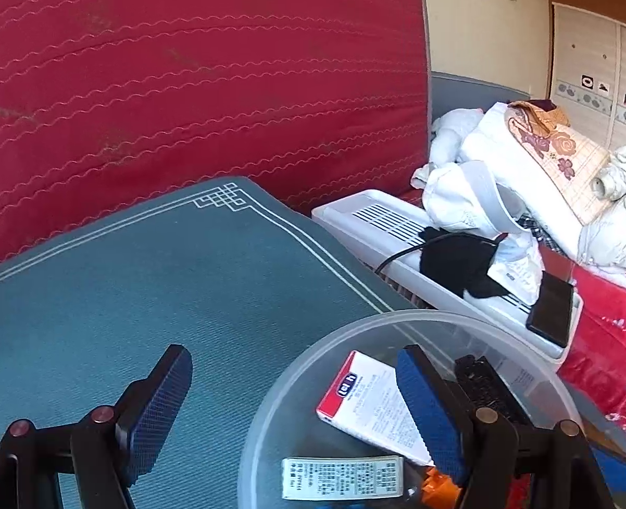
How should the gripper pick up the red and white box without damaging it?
Grip it lightly by its opposite sides and lift it straight up so the thin carton isn't crushed.

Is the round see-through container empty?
No, there are several small items inside it.

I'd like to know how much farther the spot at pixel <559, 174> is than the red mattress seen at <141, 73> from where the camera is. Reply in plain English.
The gap is 40.6 cm.

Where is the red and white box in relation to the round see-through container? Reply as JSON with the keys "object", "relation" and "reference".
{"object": "red and white box", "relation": "in", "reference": "round see-through container"}

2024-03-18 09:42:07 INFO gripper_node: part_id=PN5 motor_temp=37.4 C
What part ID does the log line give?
The part ID is PN5.

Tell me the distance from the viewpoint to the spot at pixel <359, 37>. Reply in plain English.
Close to 66.3 cm.

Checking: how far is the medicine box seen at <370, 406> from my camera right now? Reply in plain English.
Around 17.0 cm.

